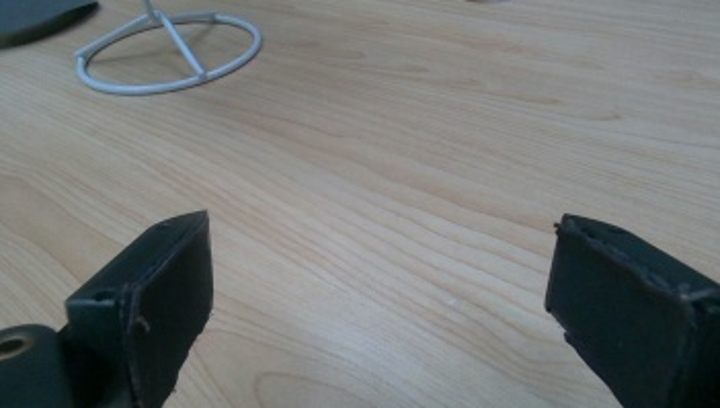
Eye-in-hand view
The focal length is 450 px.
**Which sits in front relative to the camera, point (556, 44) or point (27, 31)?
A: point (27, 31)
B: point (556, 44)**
B: point (556, 44)

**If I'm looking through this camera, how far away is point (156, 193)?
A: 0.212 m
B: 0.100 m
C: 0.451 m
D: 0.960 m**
A: 0.212 m

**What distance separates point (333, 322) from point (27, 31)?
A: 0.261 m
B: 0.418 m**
B: 0.418 m

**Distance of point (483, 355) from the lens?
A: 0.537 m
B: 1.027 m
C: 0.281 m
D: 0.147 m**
D: 0.147 m

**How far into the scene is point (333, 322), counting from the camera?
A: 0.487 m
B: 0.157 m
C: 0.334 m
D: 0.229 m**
B: 0.157 m

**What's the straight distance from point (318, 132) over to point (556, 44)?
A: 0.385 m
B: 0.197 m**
B: 0.197 m

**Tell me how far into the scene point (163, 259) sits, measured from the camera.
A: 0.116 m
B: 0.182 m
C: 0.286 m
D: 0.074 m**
D: 0.074 m

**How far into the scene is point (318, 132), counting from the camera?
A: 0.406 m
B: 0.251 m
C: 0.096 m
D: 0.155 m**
B: 0.251 m

